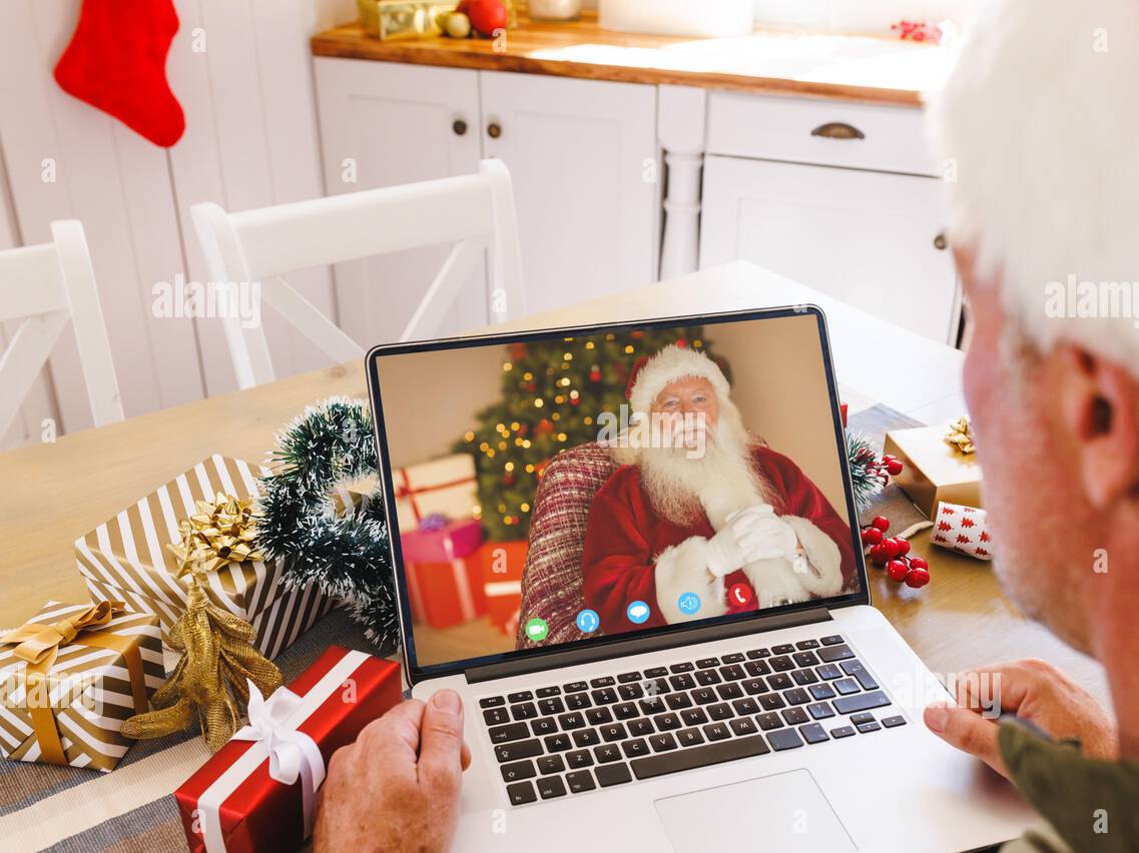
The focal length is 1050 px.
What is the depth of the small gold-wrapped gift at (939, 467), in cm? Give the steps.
Endpoints: (909, 429), (933, 520)
Real span ≈ 9.5 cm
Apparent span = √((933 − 909)² + (520 − 429)²) = 94 px
Depth = focal length × real span ÷ apparent span = 1050 × 9.5 ÷ 94 = 106.1 cm
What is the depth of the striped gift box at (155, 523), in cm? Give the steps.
Endpoints: (82, 577), (258, 468)
Real span ≈ 16.6 cm
Apparent span = √((258 − 82)² + (577 − 468)²) = 207 px
Depth = focal length × real span ÷ apparent span = 1050 × 16.6 ÷ 207 = 84.2 cm
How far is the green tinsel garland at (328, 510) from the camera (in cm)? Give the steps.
Endpoints: (347, 396), (381, 652)
Real span ≈ 20.9 cm
Apparent span = √((381 − 347)² + (652 − 396)²) = 258 px
Depth = focal length × real span ÷ apparent span = 1050 × 20.9 ÷ 258 = 85.1 cm
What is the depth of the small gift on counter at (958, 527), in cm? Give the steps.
Endpoints: (931, 533), (989, 533)
Real span ≈ 5.5 cm
Apparent span = 989 − 931 = 58 px
Depth = focal length × real span ÷ apparent span = 1050 × 5.5 ÷ 58 = 99.6 cm
